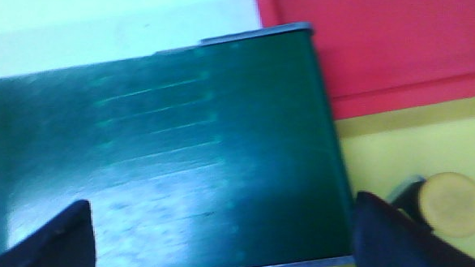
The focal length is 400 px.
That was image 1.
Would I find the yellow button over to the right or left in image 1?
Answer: Right.
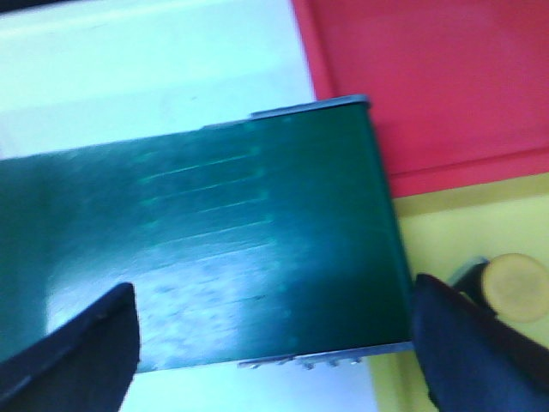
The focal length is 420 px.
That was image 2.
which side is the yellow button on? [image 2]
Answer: Right.
